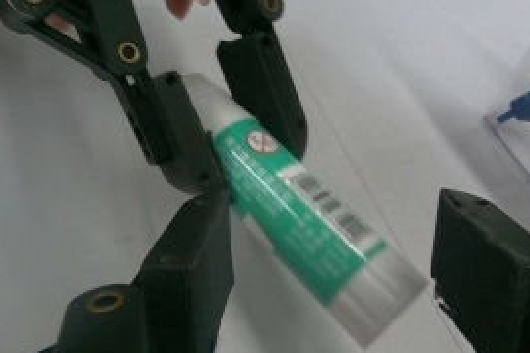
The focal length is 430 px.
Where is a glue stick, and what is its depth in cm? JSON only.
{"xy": [355, 273], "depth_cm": 10.7}
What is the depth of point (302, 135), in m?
0.139
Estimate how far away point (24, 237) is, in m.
0.162
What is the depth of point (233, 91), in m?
0.142
